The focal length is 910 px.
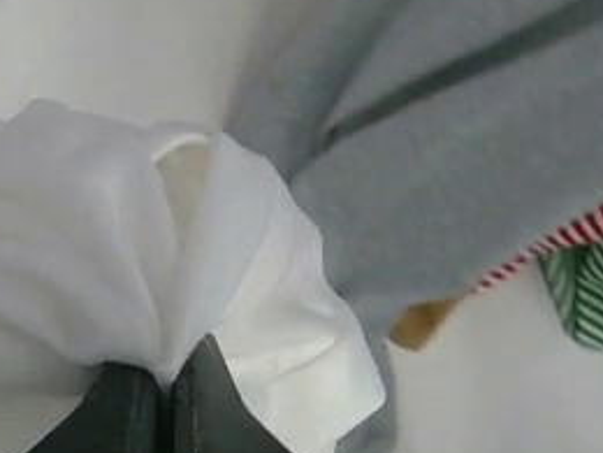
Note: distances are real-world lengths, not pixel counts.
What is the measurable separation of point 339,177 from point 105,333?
42.5 cm

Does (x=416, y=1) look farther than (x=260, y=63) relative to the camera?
No

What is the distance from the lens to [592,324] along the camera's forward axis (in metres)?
0.758

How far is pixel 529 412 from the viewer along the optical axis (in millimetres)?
722

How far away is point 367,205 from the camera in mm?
548

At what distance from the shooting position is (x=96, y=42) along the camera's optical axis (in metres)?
0.560

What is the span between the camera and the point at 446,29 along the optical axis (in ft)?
1.632

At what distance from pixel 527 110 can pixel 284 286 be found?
33.3 cm

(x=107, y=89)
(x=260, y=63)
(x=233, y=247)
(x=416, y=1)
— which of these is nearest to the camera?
(x=233, y=247)

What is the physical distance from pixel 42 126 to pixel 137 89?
42.2cm

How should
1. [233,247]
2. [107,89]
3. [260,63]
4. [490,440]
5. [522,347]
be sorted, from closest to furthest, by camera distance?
[233,247]
[107,89]
[260,63]
[490,440]
[522,347]

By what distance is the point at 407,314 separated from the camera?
0.636m

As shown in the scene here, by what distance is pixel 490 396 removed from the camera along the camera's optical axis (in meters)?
0.700

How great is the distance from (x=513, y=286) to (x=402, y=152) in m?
0.266

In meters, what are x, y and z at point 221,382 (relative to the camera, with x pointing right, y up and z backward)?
(-0.010, -0.020, -0.116)

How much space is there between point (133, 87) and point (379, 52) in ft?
0.510

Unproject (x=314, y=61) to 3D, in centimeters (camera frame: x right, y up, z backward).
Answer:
(0.6, 10.1, -56.6)

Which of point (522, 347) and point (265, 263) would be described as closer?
point (265, 263)

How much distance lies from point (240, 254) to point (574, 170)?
34.1cm

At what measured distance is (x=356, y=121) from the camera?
552 millimetres

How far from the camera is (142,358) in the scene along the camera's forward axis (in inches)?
4.87

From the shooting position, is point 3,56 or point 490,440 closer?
point 3,56

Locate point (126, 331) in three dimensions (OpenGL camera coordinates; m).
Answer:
(-0.025, -0.015, -0.129)
